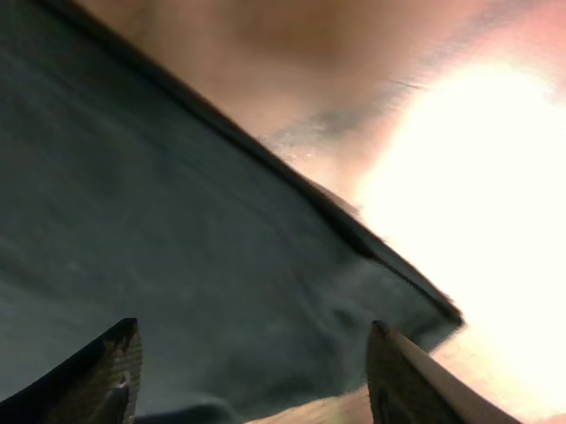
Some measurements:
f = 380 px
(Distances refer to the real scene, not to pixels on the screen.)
As the crow flies, the spot at [44, 73] to the spot at [149, 201] is 1.8 inches.
Between the spot at [132, 113] and the spot at [440, 370], the one more in the foreground is the spot at [440, 370].
The estimated distance from the spot at [440, 370] to the spot at [132, 113] is 3.7 inches.
Seen from the camera, the spot at [149, 201] lies at a depth of 4.8 inches.
Measured point to point, the spot at [222, 225] and the spot at [320, 233] are 1.2 inches apart.
From where the picture was taken, the spot at [320, 233] is about 4.8 inches away.
